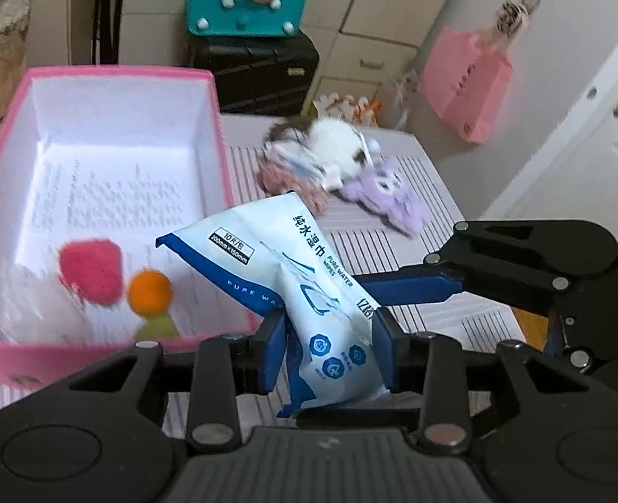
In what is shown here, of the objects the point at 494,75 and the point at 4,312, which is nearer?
the point at 4,312

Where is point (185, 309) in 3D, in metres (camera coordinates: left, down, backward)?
(0.110, 0.052, -0.338)

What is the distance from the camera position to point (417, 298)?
18.2 cm

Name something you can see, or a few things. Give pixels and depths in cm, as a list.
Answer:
- pink pompom [90,271]: 29.3 cm
- striped table [471,319]: 44.2 cm
- white plush [338,154]: 45.6 cm
- black suitcase [253,69]: 93.4 cm
- purple plush [386,197]: 46.8 cm
- open pink box [105,75]: 33.6 cm

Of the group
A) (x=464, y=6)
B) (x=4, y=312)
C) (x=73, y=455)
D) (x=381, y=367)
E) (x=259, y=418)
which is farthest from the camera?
(x=464, y=6)

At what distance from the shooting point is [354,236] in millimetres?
459

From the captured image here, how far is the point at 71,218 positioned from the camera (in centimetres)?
34.6

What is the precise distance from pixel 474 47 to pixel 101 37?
122.6 cm

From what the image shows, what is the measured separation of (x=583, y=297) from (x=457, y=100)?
3.587 ft

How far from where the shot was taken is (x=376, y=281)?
0.183m

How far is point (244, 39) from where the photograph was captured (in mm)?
900

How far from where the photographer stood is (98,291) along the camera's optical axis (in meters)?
0.295

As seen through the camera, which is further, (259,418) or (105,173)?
(105,173)

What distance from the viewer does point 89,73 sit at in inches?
12.88

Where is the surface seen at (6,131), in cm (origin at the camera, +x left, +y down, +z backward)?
(26.5, -9.7, -25.7)

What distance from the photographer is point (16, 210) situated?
303 mm

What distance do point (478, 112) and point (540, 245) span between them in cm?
97.7

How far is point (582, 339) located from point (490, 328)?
1.149ft
